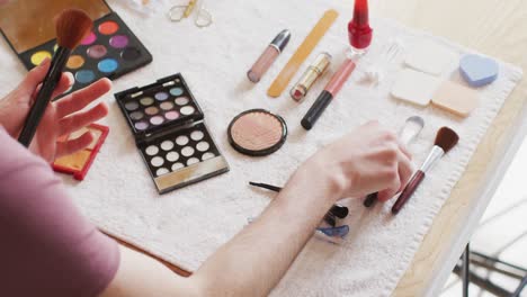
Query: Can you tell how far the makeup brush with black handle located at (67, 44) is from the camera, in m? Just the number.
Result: 1.3
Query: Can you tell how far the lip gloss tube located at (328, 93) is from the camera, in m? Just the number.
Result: 1.4
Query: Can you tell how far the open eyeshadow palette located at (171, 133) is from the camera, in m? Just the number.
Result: 1.4
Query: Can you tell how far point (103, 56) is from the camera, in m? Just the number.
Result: 1.5
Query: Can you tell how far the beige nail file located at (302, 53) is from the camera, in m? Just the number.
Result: 1.5
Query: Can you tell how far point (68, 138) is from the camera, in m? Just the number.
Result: 1.4
